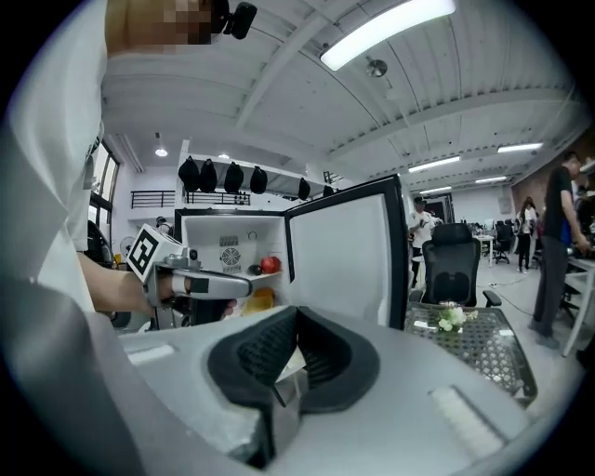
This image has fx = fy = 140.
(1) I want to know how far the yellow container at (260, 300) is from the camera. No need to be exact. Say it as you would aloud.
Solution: twenty-five inches
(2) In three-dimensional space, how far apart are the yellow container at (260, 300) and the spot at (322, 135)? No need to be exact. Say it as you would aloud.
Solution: one hundred fourteen inches
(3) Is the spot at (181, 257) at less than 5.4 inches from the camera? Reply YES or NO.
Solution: NO
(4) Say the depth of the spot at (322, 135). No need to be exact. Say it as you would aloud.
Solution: ninety-two inches
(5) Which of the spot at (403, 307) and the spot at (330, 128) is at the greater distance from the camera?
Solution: the spot at (330, 128)
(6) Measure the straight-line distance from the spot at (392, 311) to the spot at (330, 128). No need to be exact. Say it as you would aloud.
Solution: one hundred thirteen inches
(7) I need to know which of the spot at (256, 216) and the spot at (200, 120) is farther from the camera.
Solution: the spot at (200, 120)
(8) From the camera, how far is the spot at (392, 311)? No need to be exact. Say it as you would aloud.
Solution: eleven inches
